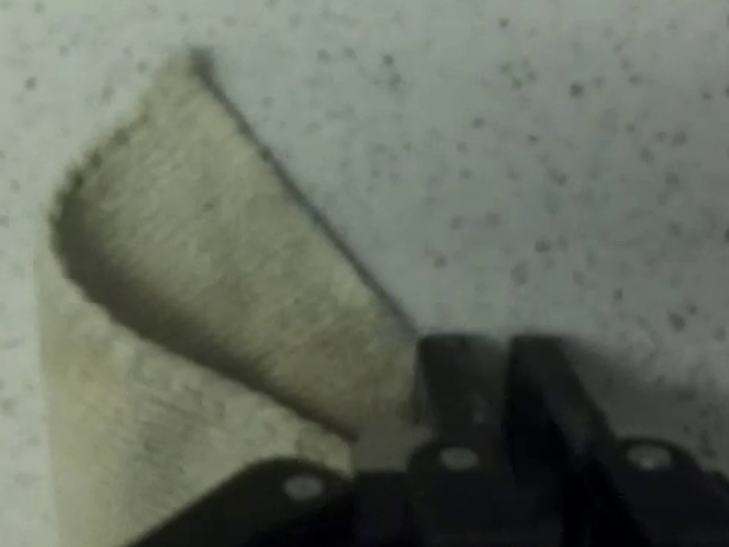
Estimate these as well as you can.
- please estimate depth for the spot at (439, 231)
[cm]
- 16.8 cm.
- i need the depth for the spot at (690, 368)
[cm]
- 17.5 cm.
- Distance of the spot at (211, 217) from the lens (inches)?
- 6.5 in.
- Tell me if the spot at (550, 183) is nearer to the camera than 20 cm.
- Yes.
